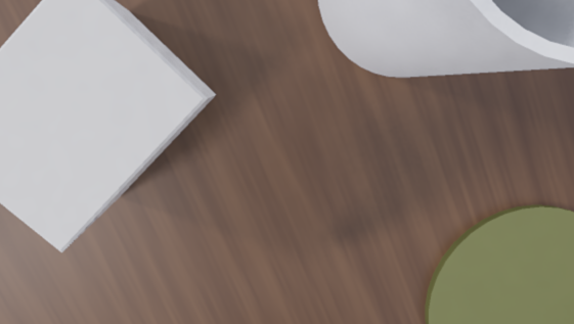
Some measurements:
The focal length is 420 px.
Tell me the distance from the camera to the spot at pixel (298, 156). about 0.194 meters
Depth comparison between the coaster seen at (526, 301) and the block seen at (69, 111): which is farther? the coaster
Estimate the true distance between the spot at pixel (298, 156) and the coaster seen at (526, 301). about 0.138 meters
If you stretched a string from the block seen at (69, 111) straight to the spot at pixel (272, 60), how long would it be? about 0.094 meters
